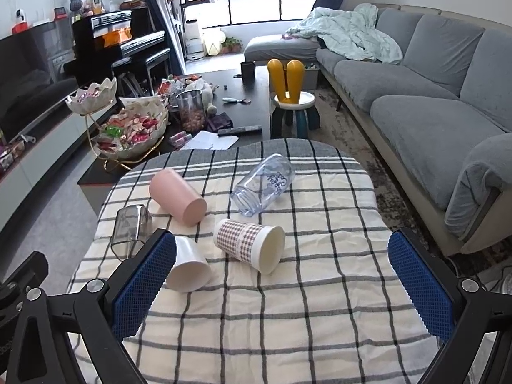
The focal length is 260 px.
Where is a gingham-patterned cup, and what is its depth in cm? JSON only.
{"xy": [258, 246], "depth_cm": 32.0}
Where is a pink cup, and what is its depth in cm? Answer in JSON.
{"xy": [175, 195], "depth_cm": 41.7}
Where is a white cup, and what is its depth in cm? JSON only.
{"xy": [191, 272], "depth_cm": 30.7}
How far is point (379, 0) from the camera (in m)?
2.599
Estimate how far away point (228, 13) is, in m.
4.075
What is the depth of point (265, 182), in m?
0.437
